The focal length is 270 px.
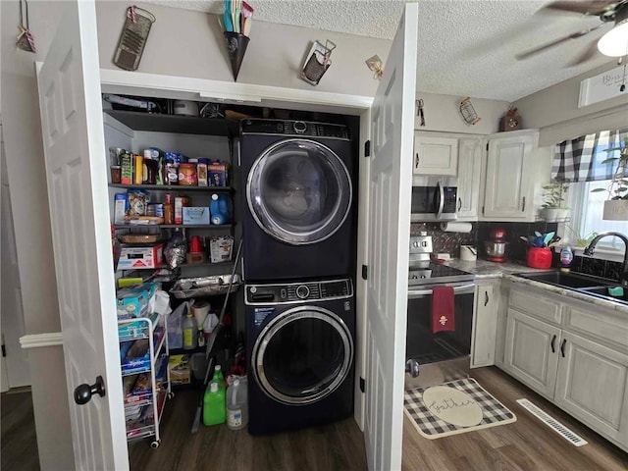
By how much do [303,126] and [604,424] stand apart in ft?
8.30

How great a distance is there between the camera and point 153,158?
6.50 feet

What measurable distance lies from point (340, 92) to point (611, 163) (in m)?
2.18

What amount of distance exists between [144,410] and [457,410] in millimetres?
2108

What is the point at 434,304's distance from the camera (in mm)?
2092

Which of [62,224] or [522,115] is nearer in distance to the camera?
[62,224]

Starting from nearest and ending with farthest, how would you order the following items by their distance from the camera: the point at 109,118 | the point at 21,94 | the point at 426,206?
the point at 21,94, the point at 109,118, the point at 426,206

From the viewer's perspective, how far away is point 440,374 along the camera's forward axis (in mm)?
2254

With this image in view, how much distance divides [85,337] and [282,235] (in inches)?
38.1

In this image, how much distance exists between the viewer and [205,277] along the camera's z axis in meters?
2.09

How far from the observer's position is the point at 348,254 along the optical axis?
5.73ft

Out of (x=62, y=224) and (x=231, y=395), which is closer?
(x=62, y=224)

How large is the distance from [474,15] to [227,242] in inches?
81.8

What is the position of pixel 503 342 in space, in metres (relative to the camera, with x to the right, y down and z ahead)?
(1.66, 0.94, 2.38)

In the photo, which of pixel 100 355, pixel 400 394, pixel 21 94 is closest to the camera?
pixel 100 355

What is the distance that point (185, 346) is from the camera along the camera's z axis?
208 centimetres

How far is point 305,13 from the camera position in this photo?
4.44 feet

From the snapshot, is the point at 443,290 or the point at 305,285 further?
the point at 443,290

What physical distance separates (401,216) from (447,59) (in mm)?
1657

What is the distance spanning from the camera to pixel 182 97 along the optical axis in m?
1.40

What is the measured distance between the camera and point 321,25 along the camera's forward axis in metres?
1.44

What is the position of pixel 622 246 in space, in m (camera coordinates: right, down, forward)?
(2.37, 0.09, 2.10)

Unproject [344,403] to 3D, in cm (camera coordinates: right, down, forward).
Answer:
(20, 111, 180)
